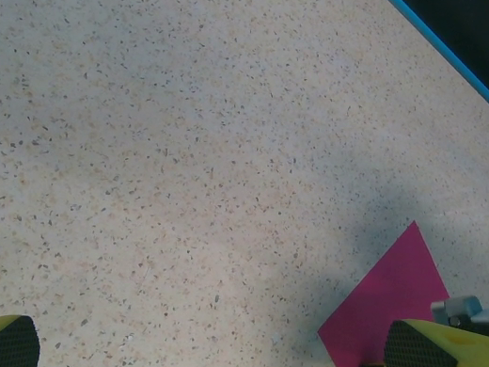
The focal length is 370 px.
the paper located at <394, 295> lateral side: right
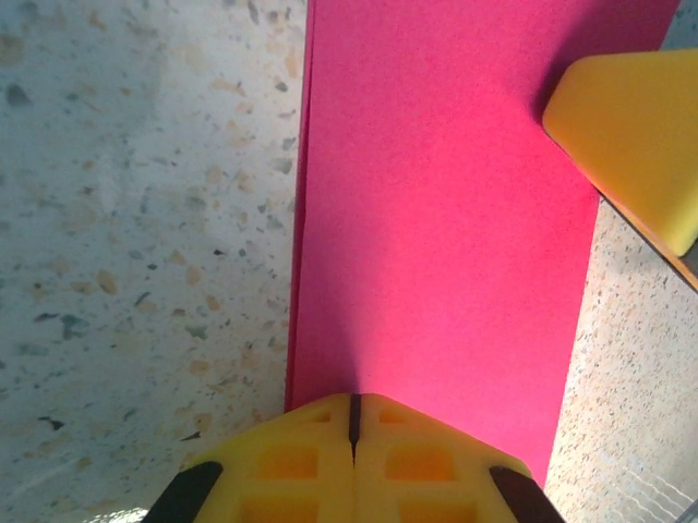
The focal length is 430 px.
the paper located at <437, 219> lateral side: right
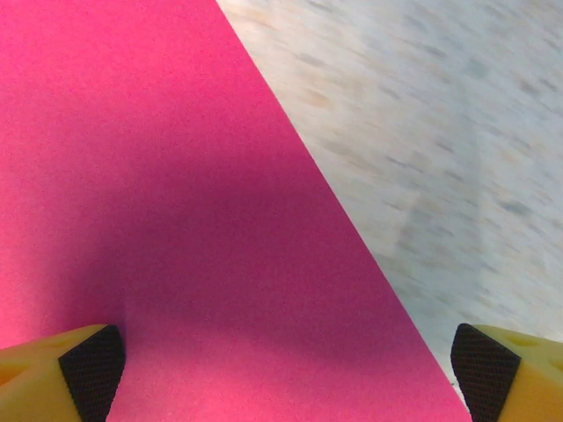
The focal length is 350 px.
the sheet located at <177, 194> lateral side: left
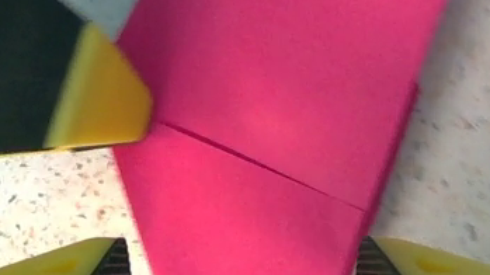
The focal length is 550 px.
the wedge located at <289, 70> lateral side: right
